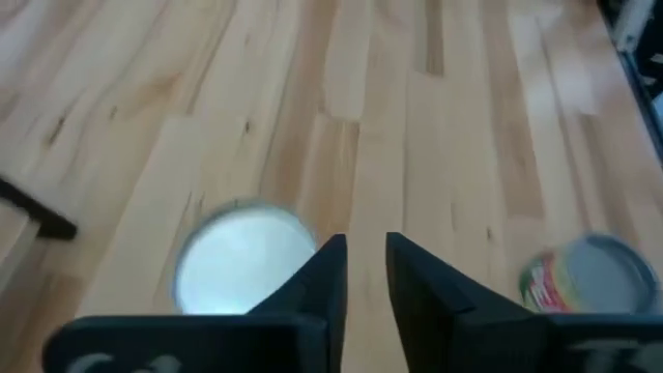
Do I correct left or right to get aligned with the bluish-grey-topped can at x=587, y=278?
right
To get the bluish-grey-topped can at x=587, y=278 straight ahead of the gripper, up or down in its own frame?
down
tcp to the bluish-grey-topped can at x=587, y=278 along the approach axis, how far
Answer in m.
0.094
